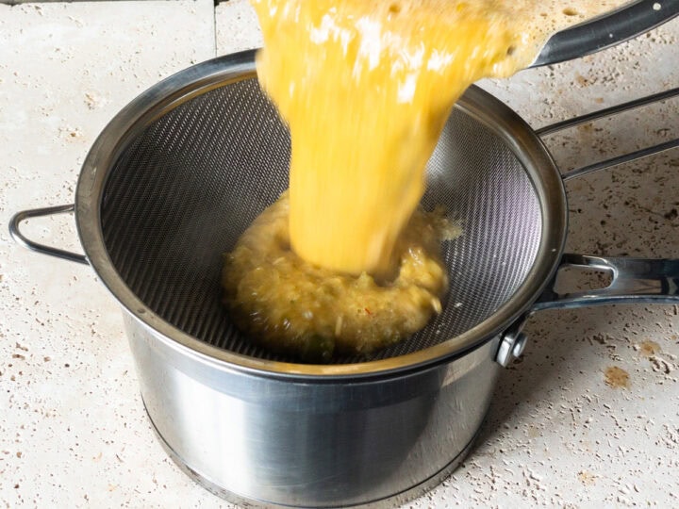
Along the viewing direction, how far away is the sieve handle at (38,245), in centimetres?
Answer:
Depth: 54.9 cm.
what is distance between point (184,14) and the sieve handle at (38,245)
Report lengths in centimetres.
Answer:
Around 30.0 cm.
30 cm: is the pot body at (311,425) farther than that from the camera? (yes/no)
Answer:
Yes.
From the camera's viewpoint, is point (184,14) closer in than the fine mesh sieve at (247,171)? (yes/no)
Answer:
No.
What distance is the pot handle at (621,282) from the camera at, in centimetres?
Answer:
Roughly 53.9 cm.
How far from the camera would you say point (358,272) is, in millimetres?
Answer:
I'd say 618 mm.
